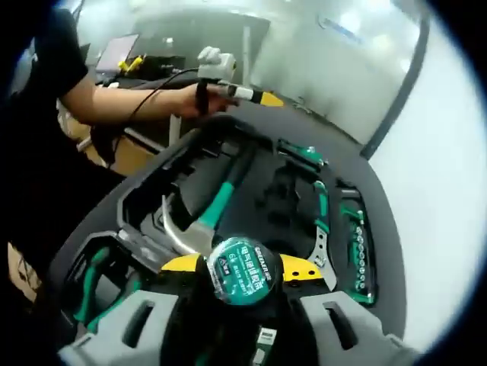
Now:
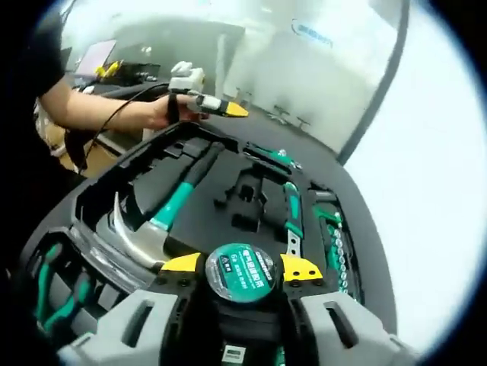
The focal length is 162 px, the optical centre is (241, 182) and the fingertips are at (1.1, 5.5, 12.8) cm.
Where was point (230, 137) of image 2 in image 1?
[266, 137]
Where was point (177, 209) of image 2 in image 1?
[222, 208]
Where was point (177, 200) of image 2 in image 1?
[221, 200]
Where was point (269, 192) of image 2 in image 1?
[301, 191]
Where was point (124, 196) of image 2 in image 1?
[167, 196]
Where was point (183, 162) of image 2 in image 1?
[223, 162]
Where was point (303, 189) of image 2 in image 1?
[331, 187]
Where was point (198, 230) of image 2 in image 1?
[242, 228]
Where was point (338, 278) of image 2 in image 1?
[357, 273]
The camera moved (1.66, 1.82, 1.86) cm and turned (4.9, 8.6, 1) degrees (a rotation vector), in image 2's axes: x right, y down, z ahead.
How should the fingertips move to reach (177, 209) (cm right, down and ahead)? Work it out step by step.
Same point in image 1: (222, 208)
Lens distortion: too large to triangulate
Depth by eye ≈ 15.1 cm
Right of the camera ≈ -6.4 cm
Down from the camera ≈ 2.6 cm
From the fingertips = (right, down, depth) - fingertips = (-6.4, 2.6, 15.1) - (1.1, 5.5, 12.8) = (-7.5, -2.9, 2.3) cm
Between the fingers? no
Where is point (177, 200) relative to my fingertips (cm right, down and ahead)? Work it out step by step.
Same point in image 1: (221, 200)
Lens distortion: too large to triangulate
Depth by eye ≈ 15.9 cm
Right of the camera ≈ -6.7 cm
Down from the camera ≈ 1.9 cm
From the fingertips = (right, down, depth) - fingertips = (-6.7, 1.9, 15.9) - (1.1, 5.5, 12.8) = (-7.8, -3.6, 3.1) cm
Between the fingers? no
